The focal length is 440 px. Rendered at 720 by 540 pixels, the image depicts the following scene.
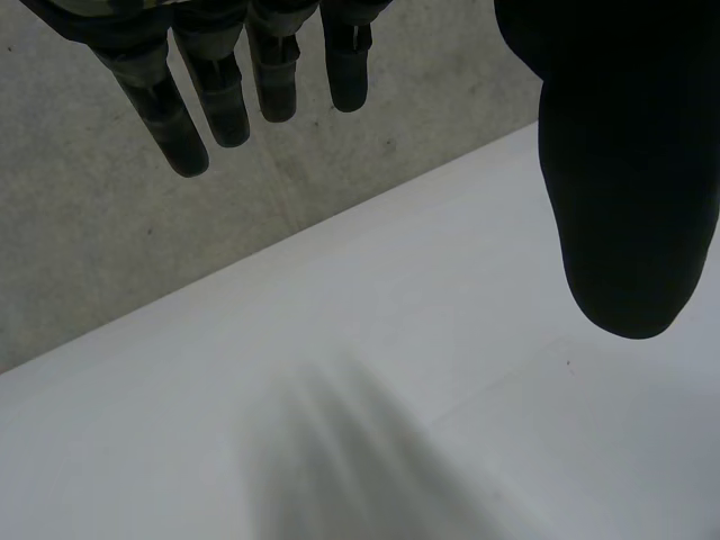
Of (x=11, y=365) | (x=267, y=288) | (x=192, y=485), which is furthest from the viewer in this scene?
(x=11, y=365)

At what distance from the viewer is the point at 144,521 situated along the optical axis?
0.26 m

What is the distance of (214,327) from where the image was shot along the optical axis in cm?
49.1

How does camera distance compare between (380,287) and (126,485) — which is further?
(380,287)

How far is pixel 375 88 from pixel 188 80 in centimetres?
29.9

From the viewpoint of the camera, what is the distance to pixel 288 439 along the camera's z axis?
27.8 centimetres

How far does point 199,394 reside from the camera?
0.37 metres

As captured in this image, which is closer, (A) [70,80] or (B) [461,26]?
(A) [70,80]

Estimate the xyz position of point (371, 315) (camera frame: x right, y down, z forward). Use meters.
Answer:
(0.009, 0.036, 0.385)

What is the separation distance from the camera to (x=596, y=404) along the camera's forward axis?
22.1 cm

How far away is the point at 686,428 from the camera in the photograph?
0.634ft

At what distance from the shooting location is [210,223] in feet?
2.29

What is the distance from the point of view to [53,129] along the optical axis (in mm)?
590

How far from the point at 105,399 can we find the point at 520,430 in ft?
1.27

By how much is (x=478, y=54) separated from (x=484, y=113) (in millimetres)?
104

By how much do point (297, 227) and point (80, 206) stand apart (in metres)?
0.32

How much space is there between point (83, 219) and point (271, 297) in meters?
0.33

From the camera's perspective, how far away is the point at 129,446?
1.097 feet

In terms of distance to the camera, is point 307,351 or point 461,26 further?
point 461,26

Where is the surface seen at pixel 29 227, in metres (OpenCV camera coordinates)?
(-0.459, -0.064, 0.606)

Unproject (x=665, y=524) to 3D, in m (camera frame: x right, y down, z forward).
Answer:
(0.113, 0.093, 0.162)

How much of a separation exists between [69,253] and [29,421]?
27.4 cm

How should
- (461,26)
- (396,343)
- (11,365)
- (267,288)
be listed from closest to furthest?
(396,343) → (267,288) → (11,365) → (461,26)
